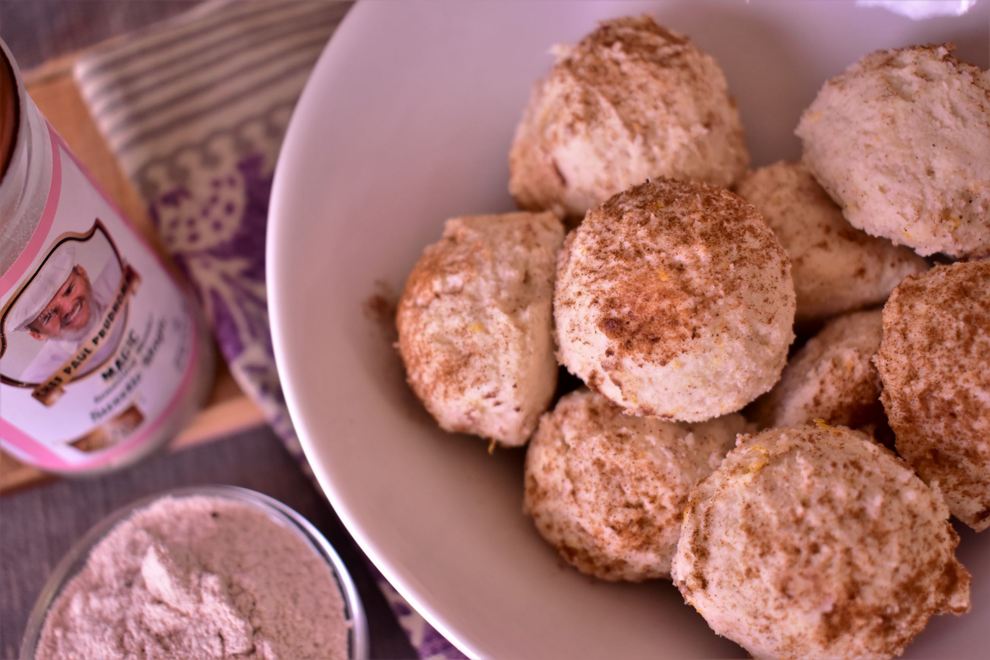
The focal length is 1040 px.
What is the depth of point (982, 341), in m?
0.169
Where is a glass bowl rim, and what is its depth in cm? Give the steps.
Position in the image: (222, 493)
Edge pixels: (55, 567), (340, 561)
Size in the image = √((340 - 55)² + (567 - 561)²) = 285 px
True size ≈ 6.2 cm
Depth = focal length × true size / size in the image = 1040 × 6.2 / 285 = 22.6 cm
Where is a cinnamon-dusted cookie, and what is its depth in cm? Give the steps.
Position in the image: (817, 548)
Edge pixels: (683, 530), (965, 569)
Size in the image = √((965 - 683)² + (569 - 530)²) = 285 px
True size ≈ 4.5 cm
Depth = focal length × true size / size in the image = 1040 × 4.5 / 285 = 16.4 cm
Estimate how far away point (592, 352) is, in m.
0.180
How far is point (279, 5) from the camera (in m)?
0.274
